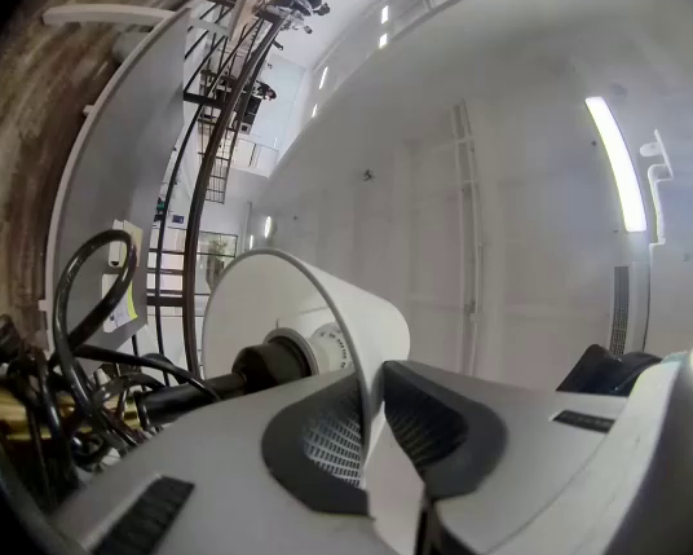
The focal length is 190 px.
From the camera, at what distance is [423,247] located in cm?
266.8

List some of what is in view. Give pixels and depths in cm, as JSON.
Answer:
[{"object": "shade", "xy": [296, 296], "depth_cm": 15.9}]

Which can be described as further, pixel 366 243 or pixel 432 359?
pixel 366 243

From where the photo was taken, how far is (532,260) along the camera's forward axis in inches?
59.29

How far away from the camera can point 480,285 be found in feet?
6.478

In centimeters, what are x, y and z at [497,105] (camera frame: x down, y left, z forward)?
(-227.4, -192.2, 157.9)

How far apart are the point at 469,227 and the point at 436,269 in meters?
0.728

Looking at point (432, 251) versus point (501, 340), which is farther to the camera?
point (432, 251)

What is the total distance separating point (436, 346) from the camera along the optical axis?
246.9 centimetres

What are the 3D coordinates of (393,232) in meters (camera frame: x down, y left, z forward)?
(-0.750, -0.773, 3.100)

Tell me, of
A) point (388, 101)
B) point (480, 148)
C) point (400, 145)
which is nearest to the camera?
point (480, 148)

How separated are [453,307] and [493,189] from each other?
1.550 m

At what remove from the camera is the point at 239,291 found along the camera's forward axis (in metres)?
0.154

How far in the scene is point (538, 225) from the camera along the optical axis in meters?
1.432

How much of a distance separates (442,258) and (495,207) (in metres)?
0.929

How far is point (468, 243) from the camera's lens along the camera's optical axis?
2104 mm

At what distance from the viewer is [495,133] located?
1680 millimetres

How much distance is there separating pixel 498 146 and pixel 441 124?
3.550 feet
